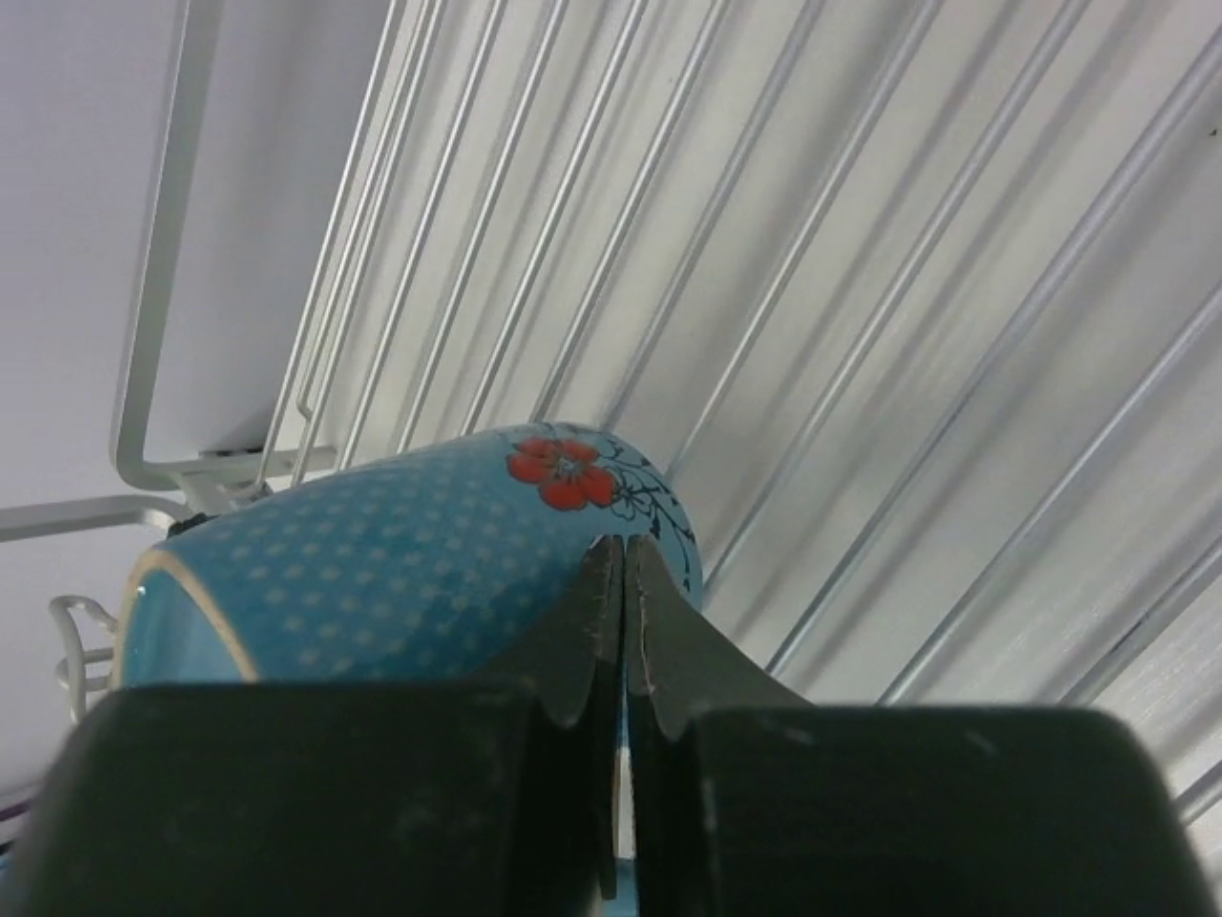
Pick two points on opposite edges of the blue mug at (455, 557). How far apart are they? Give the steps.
Physical size ≈ 10.6 cm
Edges: (115, 656), (673, 495)
Size in pixels = √((673 − 115)² + (656 − 495)²) = 581 px
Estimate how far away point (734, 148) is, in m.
0.21
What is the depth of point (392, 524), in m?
0.12
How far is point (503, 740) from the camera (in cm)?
3.5
